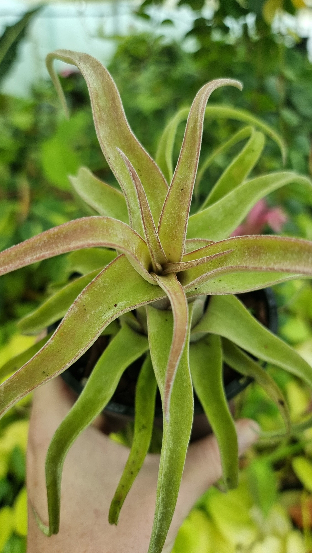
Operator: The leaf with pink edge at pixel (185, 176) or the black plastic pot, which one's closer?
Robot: The leaf with pink edge
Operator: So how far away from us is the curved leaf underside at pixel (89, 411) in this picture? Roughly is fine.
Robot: ~6 inches
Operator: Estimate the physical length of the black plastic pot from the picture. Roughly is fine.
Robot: ~4 inches
